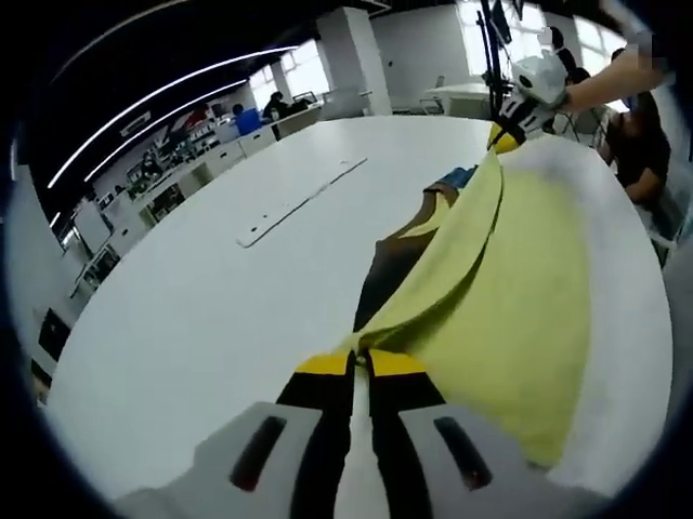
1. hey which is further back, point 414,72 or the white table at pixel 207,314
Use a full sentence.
Measured from the camera, the farther of point 414,72 and the white table at pixel 207,314 is point 414,72.
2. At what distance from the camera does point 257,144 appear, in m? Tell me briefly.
The scene depth at point 257,144 is 1.879 m.
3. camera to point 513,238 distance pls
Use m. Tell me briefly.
The distance from the camera to point 513,238 is 0.192 m.
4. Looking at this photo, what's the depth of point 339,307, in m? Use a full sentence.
Relative to the camera, point 339,307 sits at a depth of 0.189 m.
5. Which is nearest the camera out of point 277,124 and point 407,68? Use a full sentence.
Of point 277,124 and point 407,68, nearest the camera position is point 277,124.
